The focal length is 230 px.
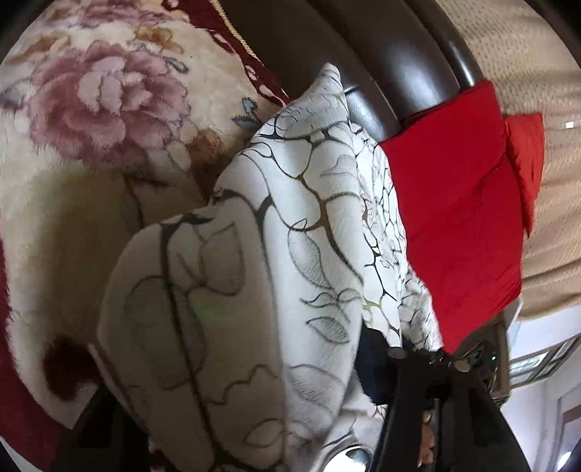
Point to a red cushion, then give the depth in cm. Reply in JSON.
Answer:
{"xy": [458, 217], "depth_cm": 48.8}

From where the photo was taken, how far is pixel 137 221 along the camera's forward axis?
9.6 cm

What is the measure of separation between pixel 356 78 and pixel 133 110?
39.5 cm

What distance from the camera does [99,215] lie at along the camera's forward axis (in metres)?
0.081

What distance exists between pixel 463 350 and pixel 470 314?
262 mm

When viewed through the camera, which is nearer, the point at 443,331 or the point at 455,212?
the point at 455,212

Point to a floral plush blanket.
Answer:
(102,104)

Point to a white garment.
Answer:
[308, 217]

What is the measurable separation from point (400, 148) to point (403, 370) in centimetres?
43.6

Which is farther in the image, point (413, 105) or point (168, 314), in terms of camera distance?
point (413, 105)

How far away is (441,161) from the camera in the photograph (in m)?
0.409

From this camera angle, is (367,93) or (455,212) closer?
(367,93)

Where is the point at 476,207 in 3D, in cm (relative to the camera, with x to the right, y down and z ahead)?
(53.2, -9.1, 49.3)

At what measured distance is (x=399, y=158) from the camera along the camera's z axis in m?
0.396

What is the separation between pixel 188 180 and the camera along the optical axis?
0.126 meters

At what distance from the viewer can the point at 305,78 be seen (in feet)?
1.108

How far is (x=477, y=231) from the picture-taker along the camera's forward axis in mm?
516

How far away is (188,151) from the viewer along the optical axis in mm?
131

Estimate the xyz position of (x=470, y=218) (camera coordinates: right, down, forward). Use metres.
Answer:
(0.507, -0.058, 0.498)

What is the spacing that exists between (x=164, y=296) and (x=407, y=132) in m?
0.491
